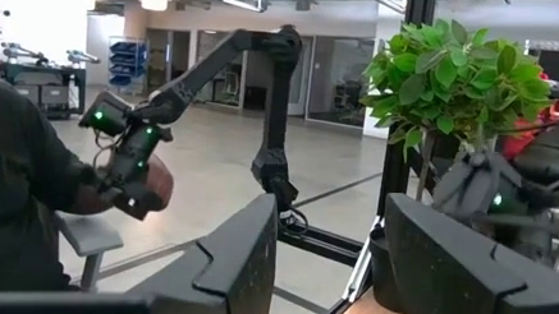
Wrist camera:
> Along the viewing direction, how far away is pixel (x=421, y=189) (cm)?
It's roughly 60.7 centimeters from the lens.
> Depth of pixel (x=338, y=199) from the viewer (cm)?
Roughly 377.1 centimeters.
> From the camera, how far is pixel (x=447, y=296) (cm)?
That's 7.3 centimeters.
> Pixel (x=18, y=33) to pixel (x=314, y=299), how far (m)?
It's about 4.047 meters.
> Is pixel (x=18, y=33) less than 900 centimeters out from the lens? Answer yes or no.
yes
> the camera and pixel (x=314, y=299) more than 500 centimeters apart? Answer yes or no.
no
